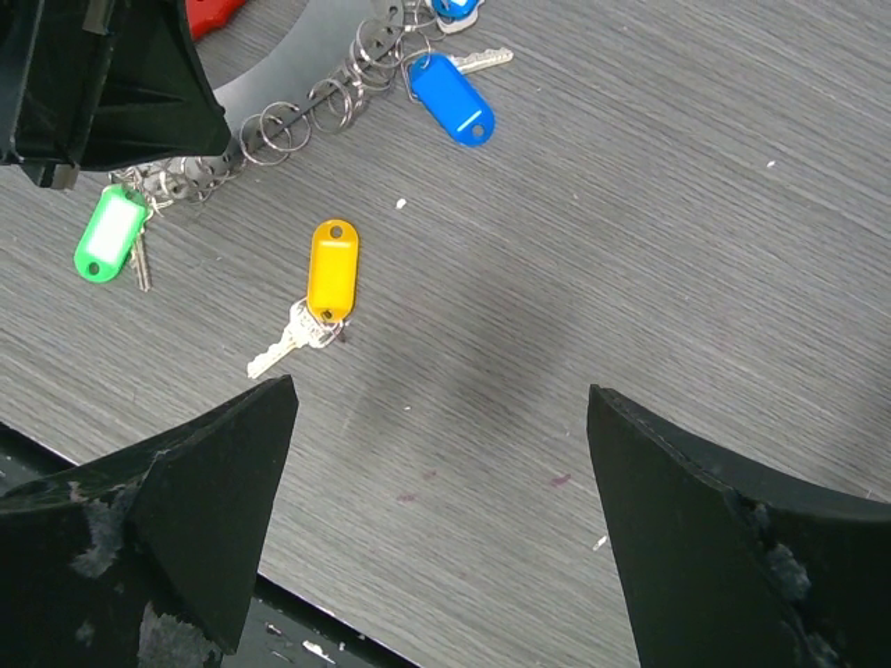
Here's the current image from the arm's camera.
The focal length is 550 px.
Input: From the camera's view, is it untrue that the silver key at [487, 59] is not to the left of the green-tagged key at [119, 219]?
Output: no
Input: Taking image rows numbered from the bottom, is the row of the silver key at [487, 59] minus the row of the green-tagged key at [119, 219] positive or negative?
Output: positive
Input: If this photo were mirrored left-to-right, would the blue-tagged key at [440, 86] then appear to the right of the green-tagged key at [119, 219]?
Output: no
